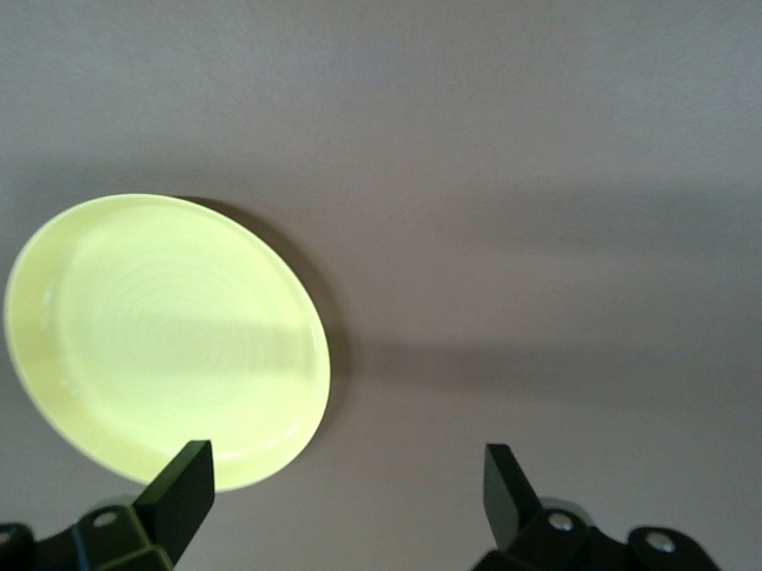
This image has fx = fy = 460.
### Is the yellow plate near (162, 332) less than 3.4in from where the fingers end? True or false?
false

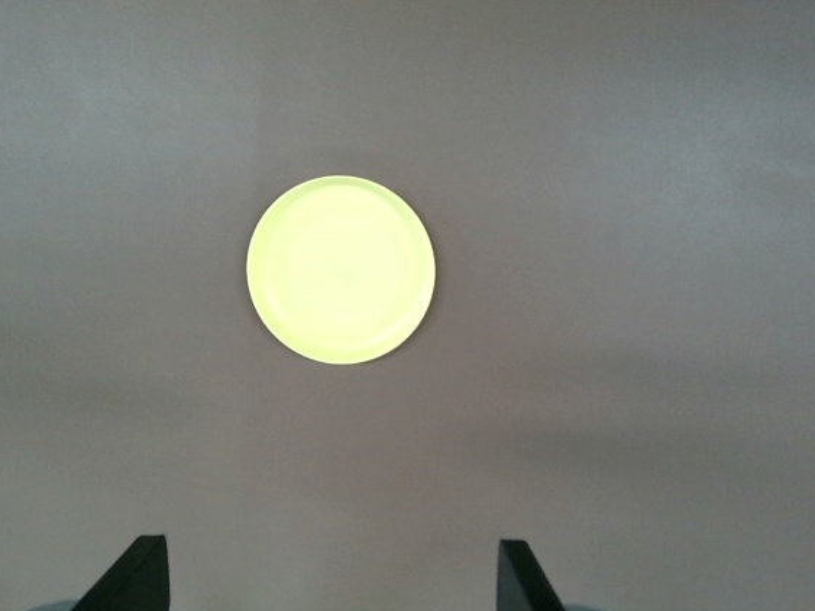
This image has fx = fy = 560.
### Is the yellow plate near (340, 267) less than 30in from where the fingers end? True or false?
true

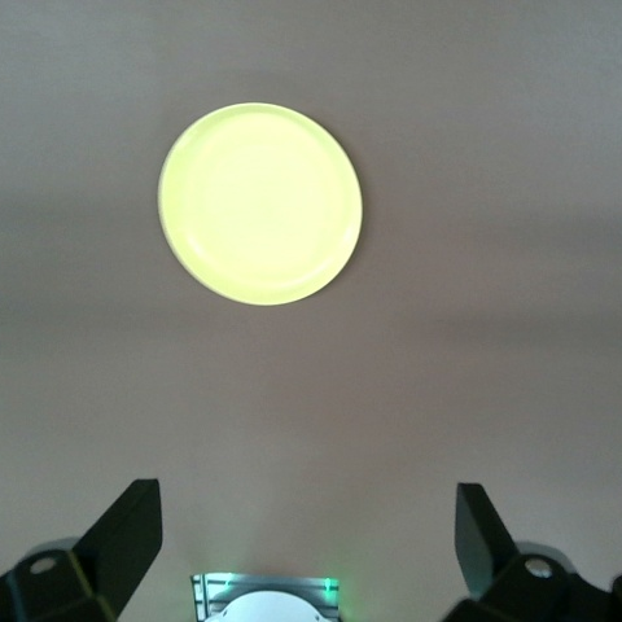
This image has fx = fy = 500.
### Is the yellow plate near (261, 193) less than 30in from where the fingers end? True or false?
true

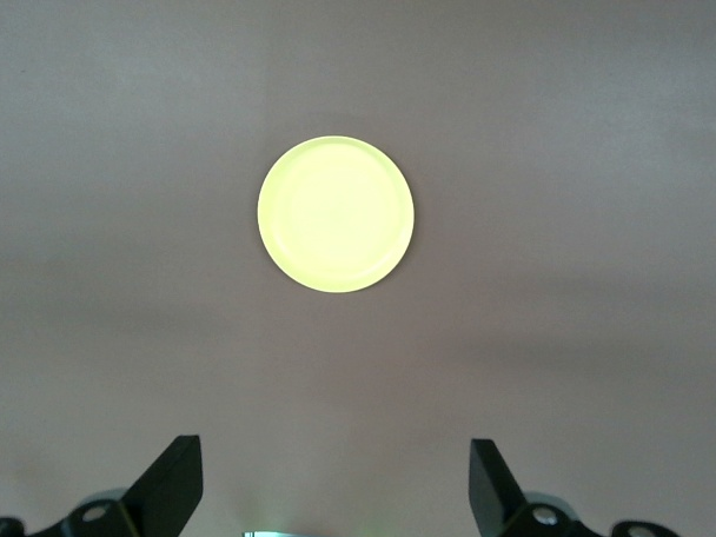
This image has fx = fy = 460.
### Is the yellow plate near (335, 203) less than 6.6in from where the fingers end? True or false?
false

